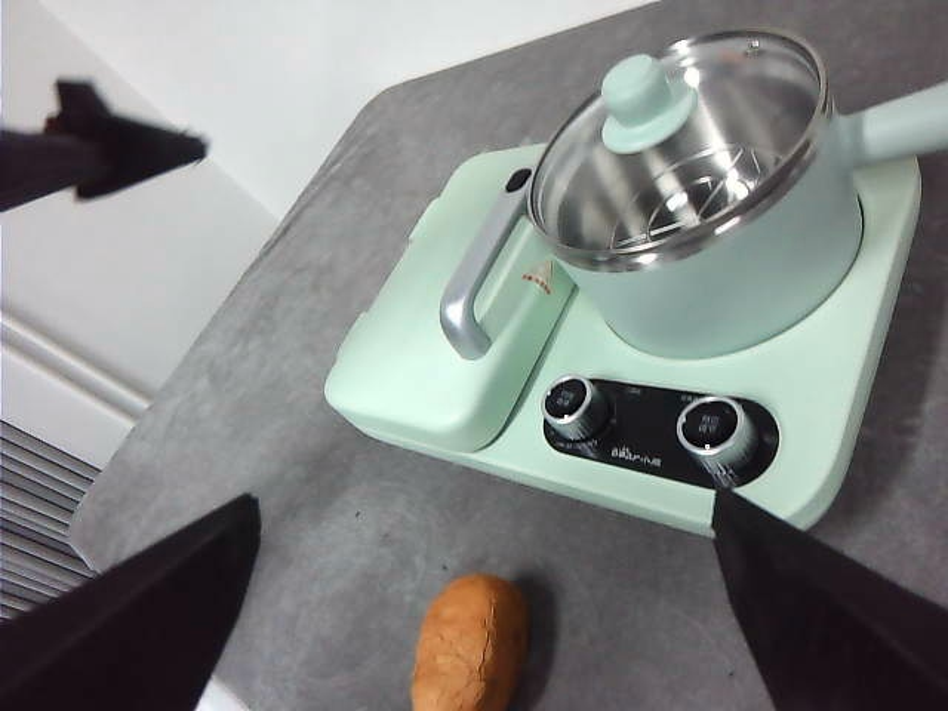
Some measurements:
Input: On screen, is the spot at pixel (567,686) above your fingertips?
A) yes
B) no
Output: B
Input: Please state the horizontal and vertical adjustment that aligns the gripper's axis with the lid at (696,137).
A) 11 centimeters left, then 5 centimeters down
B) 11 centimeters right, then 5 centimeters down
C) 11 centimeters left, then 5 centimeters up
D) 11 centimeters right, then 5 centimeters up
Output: D
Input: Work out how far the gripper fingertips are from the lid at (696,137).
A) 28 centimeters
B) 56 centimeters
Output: A
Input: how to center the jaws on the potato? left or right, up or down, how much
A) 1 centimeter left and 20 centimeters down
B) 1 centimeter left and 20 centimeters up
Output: A
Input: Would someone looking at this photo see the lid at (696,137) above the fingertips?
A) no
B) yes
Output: B
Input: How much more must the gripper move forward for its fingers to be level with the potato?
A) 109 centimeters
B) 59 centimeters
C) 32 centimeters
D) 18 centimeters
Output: D
